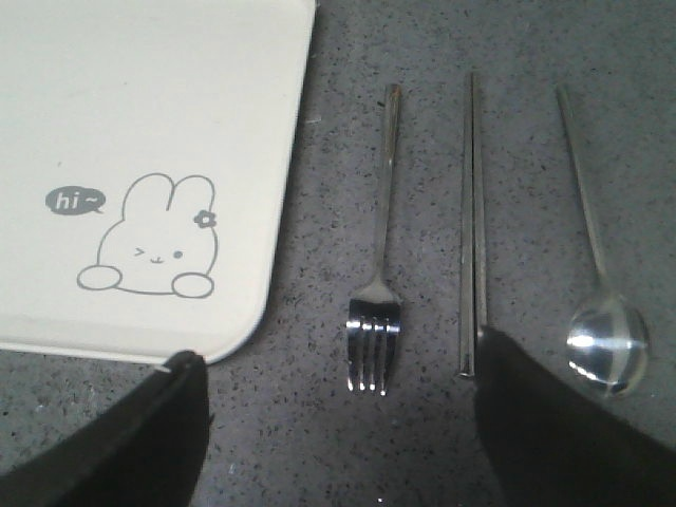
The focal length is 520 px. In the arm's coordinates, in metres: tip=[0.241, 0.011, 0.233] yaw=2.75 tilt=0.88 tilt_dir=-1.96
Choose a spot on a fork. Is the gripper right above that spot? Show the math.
Fork: pixel (374, 316)
Going straight down, the gripper lands at: (349, 460)
Gap right in the image ≈ 0.013 m
Gap up in the image ≈ 0.063 m
Image right, in the arm's axes = (cos(yaw), sin(yaw)) = (cos(2.75), sin(2.75)) = (-0.924, 0.382)
Image up, in the arm's axes = (-sin(yaw), cos(yaw)) = (-0.382, -0.924)
Move = gap right × image right + gap up × image up = 0.013 × (-0.924, 0.382) + 0.063 × (-0.382, -0.924) = (-0.036, -0.053) m
New position = tip + move = (0.241, 0.011) + (-0.036, -0.053) = (0.205, -0.042) m
Length of the move = √((-0.036)² + (-0.053)²) = 0.064 m
Lined up (within 0.02 m)? 0.064 ≥ 0.02, so no
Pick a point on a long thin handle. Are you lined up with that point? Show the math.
Long thin handle: pixel (393, 90)
Going straight down, the gripper lands at: (349, 460)
Gap right in the image ≈ 0.031 m
Gap up in the image ≈ 0.208 m
Image right, in the arm's axes = (cos(yaw), sin(yaw)) = (cos(2.75), sin(2.75)) = (-0.924, 0.382)
Image up, in the arm's axes = (-sin(yaw), cos(yaw)) = (-0.382, -0.924)
Move = gap right × image right + gap up × image up = 0.031 × (-0.924, 0.382) + 0.208 × (-0.382, -0.924) = (-0.108, -0.180) m
New position = tip + move = (0.241, 0.011) + (-0.108, -0.180) = (0.133, -0.169) m
Length of the move = √((-0.108)² + (-0.180)²) = 0.210 m
Lined up (within 0.02 m)? 0.210 ≥ 0.02, so no
